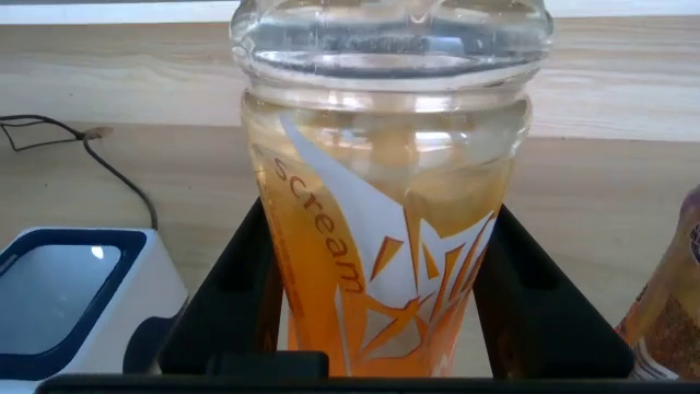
How far back from the spot at pixel (171, 220) is the spot at pixel (56, 59) along the optical axis? Give it in cm.
Answer: about 13.4 cm
Guess how far the spot at pixel (678, 37) is from the lens. Give it in cm.
Answer: about 33.8 cm
the depth at the spot at pixel (217, 223)? Give it in cm.
Answer: about 30.2 cm
Determine whether the spot at pixel (79, 356) is positioned at a distance of less than 30 cm from the camera. Answer yes or no.
Answer: yes
Report the depth value at the spot at pixel (638, 62). Give it in cm.
Answer: about 35.6 cm
Estimate depth: the spot at pixel (120, 213). Give it in cm.
Answer: about 31.7 cm
How far from the spot at pixel (120, 213) is the spot at pixel (638, 62)? Give it in cm.
Answer: about 51.5 cm
